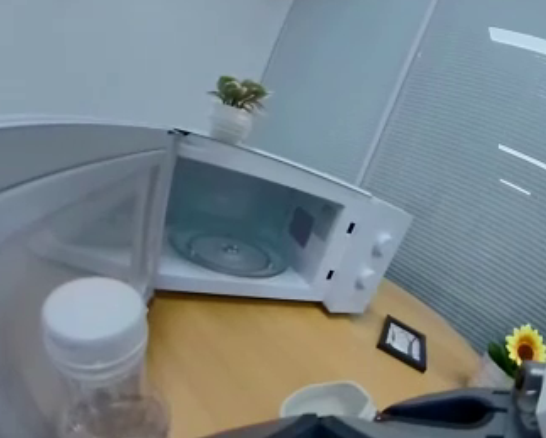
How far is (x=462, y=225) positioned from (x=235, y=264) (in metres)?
0.894

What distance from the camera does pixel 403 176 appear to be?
1.076 meters

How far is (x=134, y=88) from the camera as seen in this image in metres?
1.635

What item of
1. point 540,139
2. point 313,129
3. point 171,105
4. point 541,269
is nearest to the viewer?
point 541,269

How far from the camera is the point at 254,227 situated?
0.707 meters

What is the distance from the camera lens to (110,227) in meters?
0.200

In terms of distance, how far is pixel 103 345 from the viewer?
0.074m

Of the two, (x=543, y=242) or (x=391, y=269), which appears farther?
(x=391, y=269)

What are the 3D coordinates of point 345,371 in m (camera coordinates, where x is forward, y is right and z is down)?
(0.339, 0.110, 0.237)

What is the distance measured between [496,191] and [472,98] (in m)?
0.418

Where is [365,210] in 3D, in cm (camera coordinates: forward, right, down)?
(45.3, 16.8, -2.0)

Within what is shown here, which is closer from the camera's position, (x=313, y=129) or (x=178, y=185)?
(x=178, y=185)

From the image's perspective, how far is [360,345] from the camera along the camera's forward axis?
1.363ft

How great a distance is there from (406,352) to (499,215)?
2.423 feet

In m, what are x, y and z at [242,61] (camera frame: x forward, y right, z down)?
(1.882, -0.249, -1.173)

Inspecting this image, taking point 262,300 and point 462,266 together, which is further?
point 462,266

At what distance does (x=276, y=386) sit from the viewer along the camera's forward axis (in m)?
0.285

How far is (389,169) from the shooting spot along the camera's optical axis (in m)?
1.129

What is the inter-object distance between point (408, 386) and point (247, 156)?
455 mm

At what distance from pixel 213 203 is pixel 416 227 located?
2.737 ft

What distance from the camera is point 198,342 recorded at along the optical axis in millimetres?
329

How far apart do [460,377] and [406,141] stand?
3.325ft

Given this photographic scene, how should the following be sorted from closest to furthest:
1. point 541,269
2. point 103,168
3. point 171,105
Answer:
point 103,168, point 541,269, point 171,105
